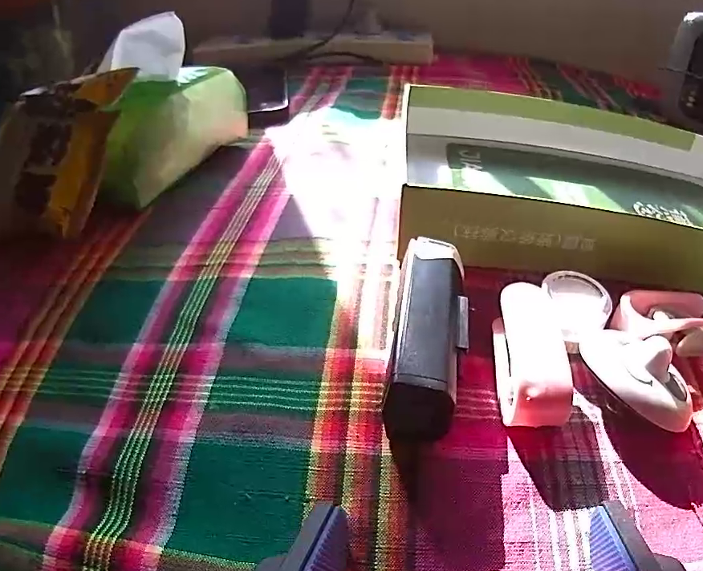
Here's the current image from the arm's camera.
Of the two, the pink case at (533, 360) and the round lid at (577, 296), the one nearest the camera is the pink case.
From the viewpoint of this photo, the power strip at (399, 46) is 19 in away.
By my estimate, the tissue pack at (180, 119) is 10 in from the camera.
The z-distance from the camera to point (351, 515) is 5 in.
Measured from the camera, the farther of point (474, 69) and the open green box at (597, 192) is point (474, 69).
